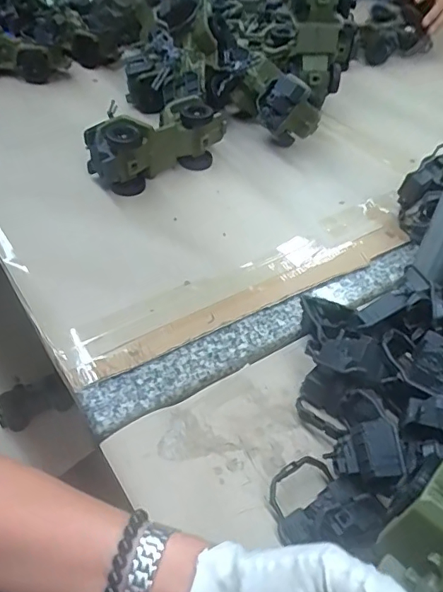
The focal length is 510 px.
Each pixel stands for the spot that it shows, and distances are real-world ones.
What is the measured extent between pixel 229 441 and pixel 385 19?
98.9cm

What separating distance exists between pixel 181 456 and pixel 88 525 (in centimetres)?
13.2

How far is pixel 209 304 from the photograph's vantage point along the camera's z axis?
53.0 cm

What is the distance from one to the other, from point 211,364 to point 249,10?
36.58 inches

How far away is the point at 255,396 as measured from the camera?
1.541ft

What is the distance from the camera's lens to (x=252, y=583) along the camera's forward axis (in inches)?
10.02

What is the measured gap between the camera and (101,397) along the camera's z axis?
452 millimetres

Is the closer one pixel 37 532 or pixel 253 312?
pixel 37 532

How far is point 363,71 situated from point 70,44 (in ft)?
1.957

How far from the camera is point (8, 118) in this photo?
743 mm

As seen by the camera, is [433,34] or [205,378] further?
[433,34]

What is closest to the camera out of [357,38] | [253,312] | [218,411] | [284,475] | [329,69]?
[284,475]

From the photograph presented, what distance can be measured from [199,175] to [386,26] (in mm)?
635

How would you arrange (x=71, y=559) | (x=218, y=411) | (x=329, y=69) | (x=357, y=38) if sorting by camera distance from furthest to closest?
(x=357, y=38), (x=329, y=69), (x=218, y=411), (x=71, y=559)

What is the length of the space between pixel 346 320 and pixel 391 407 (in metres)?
0.089

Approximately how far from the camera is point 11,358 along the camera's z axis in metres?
1.426

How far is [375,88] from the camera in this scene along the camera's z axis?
1100 mm

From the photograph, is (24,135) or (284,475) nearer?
(284,475)

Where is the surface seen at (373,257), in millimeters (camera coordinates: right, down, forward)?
(179, -45, 605)

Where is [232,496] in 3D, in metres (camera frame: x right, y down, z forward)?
(0.009, 0.157, 0.400)

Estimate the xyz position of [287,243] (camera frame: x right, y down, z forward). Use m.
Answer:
(0.079, -0.062, 0.608)

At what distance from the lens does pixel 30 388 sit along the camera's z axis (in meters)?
1.201

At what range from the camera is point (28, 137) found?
74.2 centimetres
